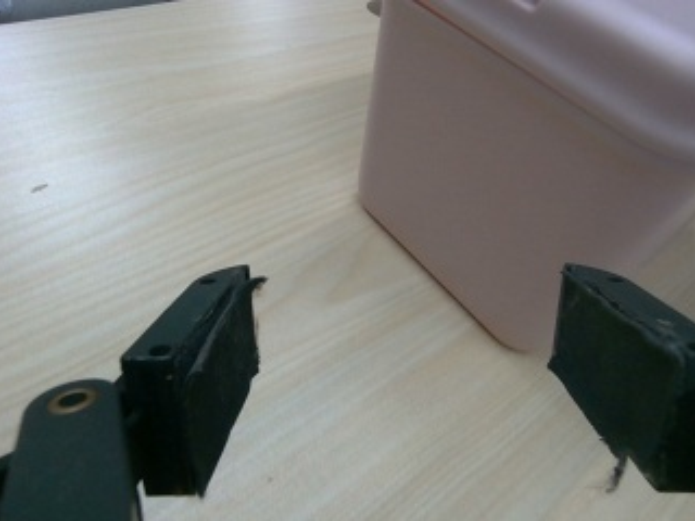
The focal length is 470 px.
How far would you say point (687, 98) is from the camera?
0.12 meters

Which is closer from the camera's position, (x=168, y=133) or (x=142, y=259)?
(x=142, y=259)

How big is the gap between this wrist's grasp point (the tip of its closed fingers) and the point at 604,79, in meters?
0.09

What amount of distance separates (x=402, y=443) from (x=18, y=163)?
269 millimetres

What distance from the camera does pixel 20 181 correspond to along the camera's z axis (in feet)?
0.90

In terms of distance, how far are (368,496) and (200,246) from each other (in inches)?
5.97

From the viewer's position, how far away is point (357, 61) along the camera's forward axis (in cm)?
41.1

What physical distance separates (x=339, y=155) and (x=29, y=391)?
0.712 ft

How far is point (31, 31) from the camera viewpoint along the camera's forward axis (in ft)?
1.25

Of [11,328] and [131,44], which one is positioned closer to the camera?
[11,328]

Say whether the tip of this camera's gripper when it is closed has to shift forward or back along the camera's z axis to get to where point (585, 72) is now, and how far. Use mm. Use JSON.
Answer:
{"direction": "forward", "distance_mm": 26}

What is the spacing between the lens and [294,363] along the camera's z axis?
0.718 feet

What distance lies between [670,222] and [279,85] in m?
0.30

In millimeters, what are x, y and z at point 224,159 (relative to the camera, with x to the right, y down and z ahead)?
(-78, -65, 306)

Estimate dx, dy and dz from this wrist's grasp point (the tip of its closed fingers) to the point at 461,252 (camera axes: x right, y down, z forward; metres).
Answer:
(0.041, -0.011, 0.117)

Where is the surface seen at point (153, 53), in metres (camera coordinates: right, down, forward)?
(-0.154, -0.165, 0.379)

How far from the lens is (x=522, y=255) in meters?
0.20

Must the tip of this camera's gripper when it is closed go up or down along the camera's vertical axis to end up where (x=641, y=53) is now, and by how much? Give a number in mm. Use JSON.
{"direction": "up", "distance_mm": 65}

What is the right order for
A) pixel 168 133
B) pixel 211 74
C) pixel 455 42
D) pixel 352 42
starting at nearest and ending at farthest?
1. pixel 455 42
2. pixel 168 133
3. pixel 211 74
4. pixel 352 42

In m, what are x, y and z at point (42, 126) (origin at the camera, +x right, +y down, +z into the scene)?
(-0.194, -0.085, 0.307)

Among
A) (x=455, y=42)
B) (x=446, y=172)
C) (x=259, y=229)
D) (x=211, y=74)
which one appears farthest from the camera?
(x=211, y=74)

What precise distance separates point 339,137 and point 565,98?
20.5cm

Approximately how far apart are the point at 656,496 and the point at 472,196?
0.500 ft

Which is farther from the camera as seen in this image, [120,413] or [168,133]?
[168,133]

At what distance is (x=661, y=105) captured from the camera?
12.7 centimetres

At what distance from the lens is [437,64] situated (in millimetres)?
188

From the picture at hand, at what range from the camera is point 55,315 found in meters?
0.22
